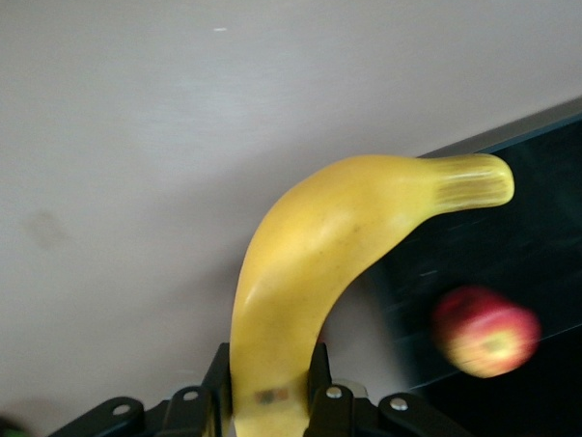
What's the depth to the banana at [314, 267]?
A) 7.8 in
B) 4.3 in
B
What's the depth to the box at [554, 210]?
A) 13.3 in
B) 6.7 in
A
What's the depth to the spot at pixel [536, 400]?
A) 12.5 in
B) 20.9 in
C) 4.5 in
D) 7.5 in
A
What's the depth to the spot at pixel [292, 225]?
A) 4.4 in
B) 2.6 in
A
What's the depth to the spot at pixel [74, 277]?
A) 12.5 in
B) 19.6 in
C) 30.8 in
A
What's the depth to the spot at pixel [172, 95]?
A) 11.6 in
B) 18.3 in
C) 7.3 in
A
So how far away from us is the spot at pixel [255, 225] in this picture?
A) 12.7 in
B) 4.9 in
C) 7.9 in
A
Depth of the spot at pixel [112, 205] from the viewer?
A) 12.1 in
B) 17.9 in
A
